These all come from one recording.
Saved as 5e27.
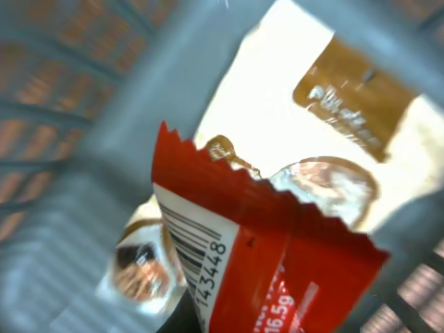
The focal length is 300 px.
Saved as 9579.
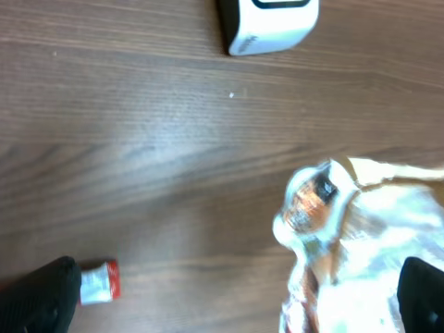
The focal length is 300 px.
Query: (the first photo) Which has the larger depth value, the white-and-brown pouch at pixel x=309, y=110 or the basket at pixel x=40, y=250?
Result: the basket
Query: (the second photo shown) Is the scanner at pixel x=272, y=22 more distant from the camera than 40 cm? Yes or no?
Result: no
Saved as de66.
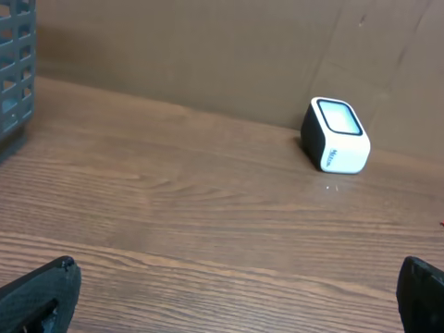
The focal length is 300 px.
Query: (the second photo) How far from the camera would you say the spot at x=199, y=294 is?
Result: about 32 cm
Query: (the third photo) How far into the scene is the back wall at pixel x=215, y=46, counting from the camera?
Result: about 56 cm
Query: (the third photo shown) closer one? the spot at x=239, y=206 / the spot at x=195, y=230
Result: the spot at x=195, y=230
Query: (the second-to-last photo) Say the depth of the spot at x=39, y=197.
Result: about 27 cm
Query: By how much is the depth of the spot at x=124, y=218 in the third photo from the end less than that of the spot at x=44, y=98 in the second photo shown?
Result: 4 cm
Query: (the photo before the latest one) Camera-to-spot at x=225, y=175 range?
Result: about 33 cm
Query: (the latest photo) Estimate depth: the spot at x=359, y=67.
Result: about 56 cm
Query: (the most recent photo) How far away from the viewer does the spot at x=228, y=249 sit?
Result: about 31 cm
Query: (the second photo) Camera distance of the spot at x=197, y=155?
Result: about 32 cm
